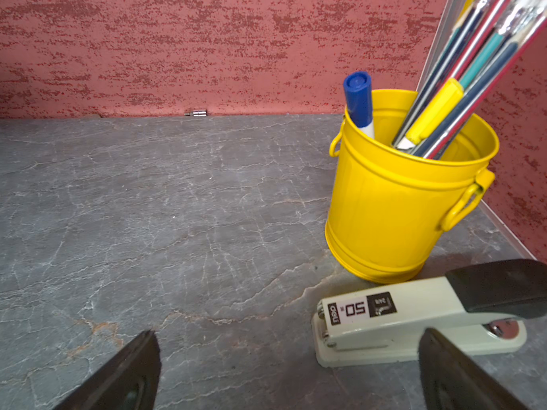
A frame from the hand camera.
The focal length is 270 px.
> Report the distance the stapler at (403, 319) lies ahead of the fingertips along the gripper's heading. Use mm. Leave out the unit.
50
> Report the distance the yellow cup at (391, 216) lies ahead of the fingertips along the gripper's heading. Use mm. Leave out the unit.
92
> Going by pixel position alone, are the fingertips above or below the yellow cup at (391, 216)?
Below.
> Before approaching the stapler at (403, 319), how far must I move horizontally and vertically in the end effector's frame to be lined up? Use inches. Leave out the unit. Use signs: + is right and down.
[+2.7, +1.8]
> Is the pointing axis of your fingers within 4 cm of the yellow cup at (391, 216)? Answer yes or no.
No.
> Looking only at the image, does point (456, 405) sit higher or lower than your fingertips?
Lower.
